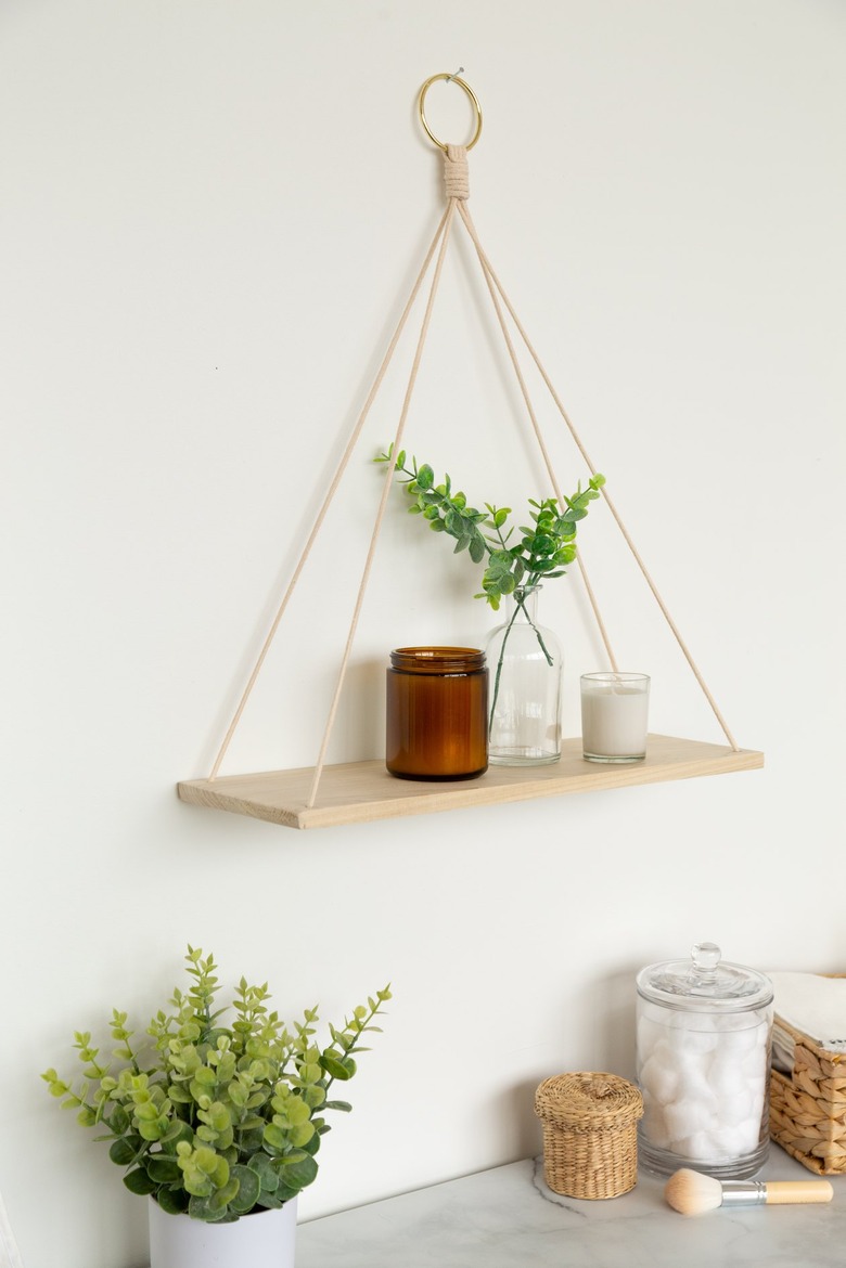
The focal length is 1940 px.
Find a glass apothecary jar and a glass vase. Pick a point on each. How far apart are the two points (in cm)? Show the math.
Glass apothecary jar: pixel (703, 1066), depth ~ 144.5 cm
Glass vase: pixel (524, 686), depth ~ 141.2 cm
Difference in the image plane ~ 31.5 cm
Depth difference = 144.5 - 141.2 = 3.3 cm
Total distance = sqrt(difference in the image plane**2 + depth difference**2) = sqrt(31.5**2 + 3.3**2) = 31.7 cm
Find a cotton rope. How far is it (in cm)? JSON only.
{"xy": [499, 292], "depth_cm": 142.7}
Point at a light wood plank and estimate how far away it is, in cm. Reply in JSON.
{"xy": [425, 797], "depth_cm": 127.2}
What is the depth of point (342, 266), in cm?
136.7
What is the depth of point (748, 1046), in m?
1.444
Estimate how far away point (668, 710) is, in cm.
156.2
